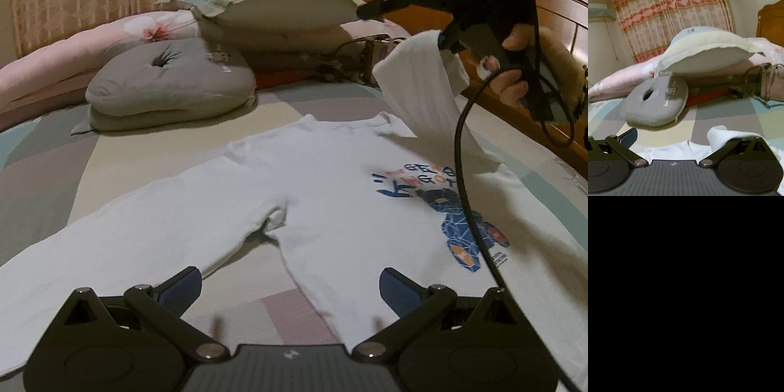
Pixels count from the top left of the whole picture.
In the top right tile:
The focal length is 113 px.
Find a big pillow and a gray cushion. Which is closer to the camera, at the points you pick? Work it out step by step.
Big pillow: at (708, 49), depth ≈ 32.6 cm
Gray cushion: at (655, 104), depth ≈ 44.4 cm
Comparison: 32.6 < 44.4
Answer: big pillow
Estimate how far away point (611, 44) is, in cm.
194.2
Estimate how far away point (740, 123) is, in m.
0.318
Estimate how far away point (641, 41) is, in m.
2.064
